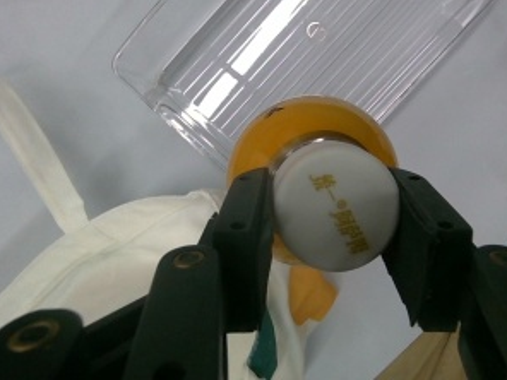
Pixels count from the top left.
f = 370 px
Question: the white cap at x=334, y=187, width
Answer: 3.0 cm

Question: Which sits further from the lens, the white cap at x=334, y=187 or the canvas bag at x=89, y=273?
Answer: the canvas bag

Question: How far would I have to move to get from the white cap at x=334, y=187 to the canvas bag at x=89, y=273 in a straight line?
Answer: 28.2 cm

